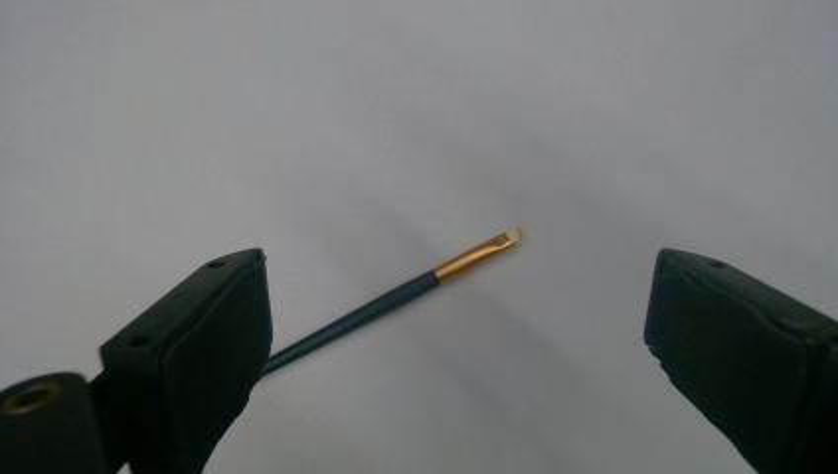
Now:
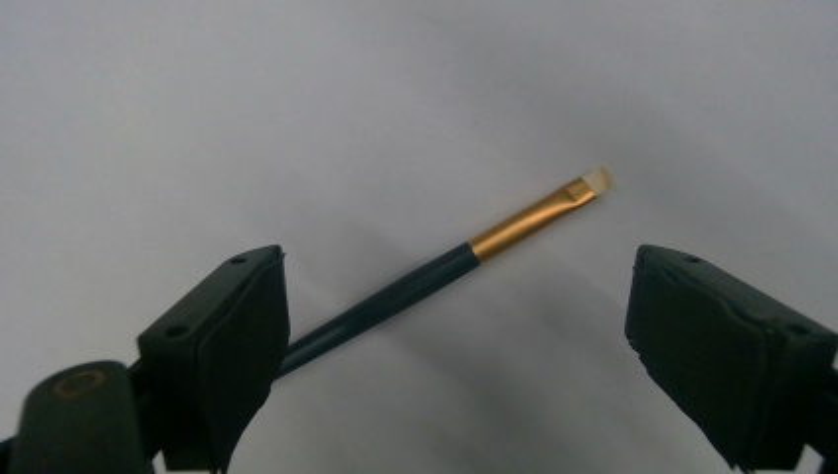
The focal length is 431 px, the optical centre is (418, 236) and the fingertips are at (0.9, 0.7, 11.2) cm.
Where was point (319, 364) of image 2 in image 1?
[306, 362]
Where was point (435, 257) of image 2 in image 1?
[409, 280]
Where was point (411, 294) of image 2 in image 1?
[392, 302]
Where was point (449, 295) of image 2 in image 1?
[419, 306]
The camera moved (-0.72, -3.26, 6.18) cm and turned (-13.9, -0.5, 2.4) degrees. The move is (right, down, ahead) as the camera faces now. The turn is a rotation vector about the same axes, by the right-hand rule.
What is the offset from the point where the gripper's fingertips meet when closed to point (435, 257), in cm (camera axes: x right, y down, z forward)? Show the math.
Same point in image 1: (409, 280)
Lens distortion: small
Corrected for the turn = (409, 280) rotated by (13.9, 0.5, -2.4) degrees = (412, 175)
Disparity in y = 175 - 257 = -82 px
Pixels from centre = 175 - 236 = -61 px
Depth = (focal length × move down - pixels from centre × move ahead) / disparity = (431 × (-3.26) - (-61) × 6.18) / (-82) = (-1405.06 - (-376.98)) / (-82) = -1028.08 / (-82) = 12.5 cm
Right of the camera = (x - centre x) × depth / focal length = (435 - 418) × 12.5 / 431 = 0.5 cm
Down from the camera = (y - centre y) × depth / focal length = (257 - 236) × 12.5 / 431 = 0.6 cm
From the fingertips = (right, down, depth) - fingertips = (0.5, 0.6, 12.5) - (0.9, 0.7, 11.2) = (-0.4, -0.1, 1.3) cm
Would the fingertips close on that exact spot? maybe
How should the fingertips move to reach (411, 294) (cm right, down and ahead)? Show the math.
Same point in image 1: (392, 302)
Lens distortion: small
Corrected for the turn = (392, 302) rotated by (13.9, 0.5, -2.4) degrees = (397, 198)
Disparity in y = 198 - 294 = -96 px
Pixels from centre = 198 - 236 = -38 px
Depth = (focal length × move down - pixels from centre × move ahead) / disparity = (431 × (-3.26) - (-38) × 6.18) / (-96) = (-1405.06 - (-234.84)) / (-96) = -1170.22 / (-96) = 12.2 cm
Right of the camera = (x - centre x) × depth / focal length = (411 - 418) × 12.2 / 431 = -0.2 cm
Down from the camera = (y - centre y) × depth / focal length = (294 - 236) × 12.2 / 431 = 1.6 cm
From the fingertips = (right, down, depth) - fingertips = (-0.2, 1.6, 12.2) - (0.9, 0.7, 11.2) = (-1.1, 0.9, 1.0) cm
Would the fingertips close on that exact spot? maybe
